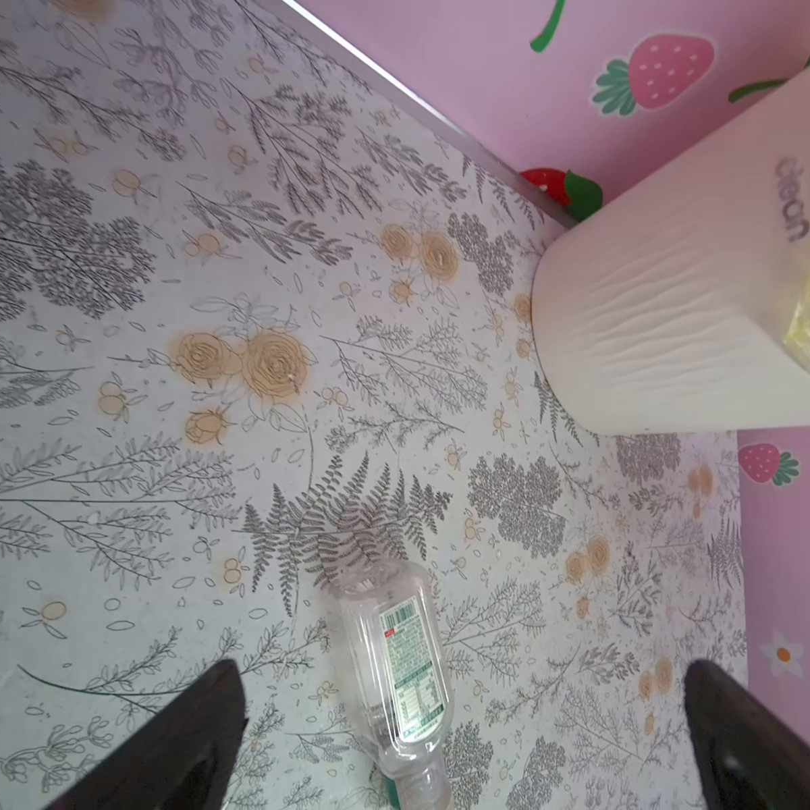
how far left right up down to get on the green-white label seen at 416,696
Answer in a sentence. Move 2.9 cm to the left and 16.9 cm down to align with the green-white label seen at 416,696.
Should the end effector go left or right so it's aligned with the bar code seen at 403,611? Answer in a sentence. That's left.
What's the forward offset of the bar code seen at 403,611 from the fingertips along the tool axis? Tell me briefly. 13.5 cm from the fingertips.
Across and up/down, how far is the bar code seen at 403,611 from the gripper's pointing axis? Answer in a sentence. The sideways and vertical offset from the gripper's axis to the bar code seen at 403,611 is 3.7 cm to the left and 12.7 cm down.
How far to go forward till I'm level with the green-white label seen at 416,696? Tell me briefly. Something like 11.4 cm.
